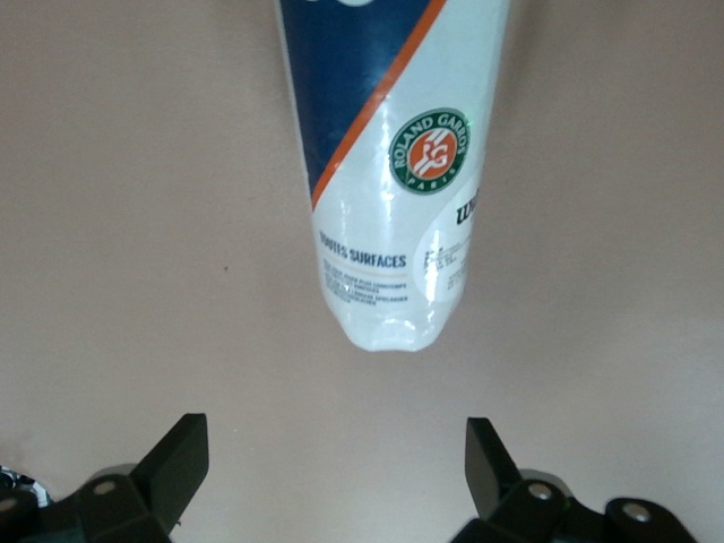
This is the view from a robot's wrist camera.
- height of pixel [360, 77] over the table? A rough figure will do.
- 0.07 m.
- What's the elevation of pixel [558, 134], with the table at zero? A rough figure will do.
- 0.00 m.
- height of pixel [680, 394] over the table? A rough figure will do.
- 0.00 m.
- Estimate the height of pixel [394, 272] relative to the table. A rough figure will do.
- 0.07 m.
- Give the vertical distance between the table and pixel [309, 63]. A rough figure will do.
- 0.06 m.
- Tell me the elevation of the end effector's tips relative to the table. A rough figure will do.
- 0.13 m.
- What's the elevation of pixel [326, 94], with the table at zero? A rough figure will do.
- 0.07 m.
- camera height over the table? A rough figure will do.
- 0.20 m.
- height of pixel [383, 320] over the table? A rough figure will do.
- 0.07 m.
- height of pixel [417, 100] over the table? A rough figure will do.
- 0.07 m.
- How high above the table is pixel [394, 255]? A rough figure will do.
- 0.07 m.
